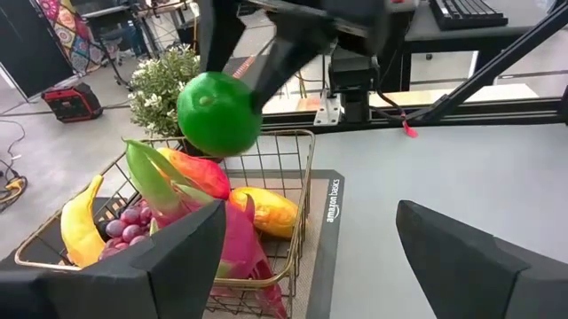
The banana @ [79, 232], left of the hand or right of it?
Answer: That's left.
For the TCP to reach the pink dragon fruit @ [232, 252], what translation is needed in the TCP frame? I need it in mm.
Answer: 61 millimetres left, 117 millimetres down and 128 millimetres forward from the fingertips.
Measured only along the gripper's pointing direction, how far away from the fingertips is the banana @ [79, 232]? I need it in mm.
Answer: 163 millimetres forward.
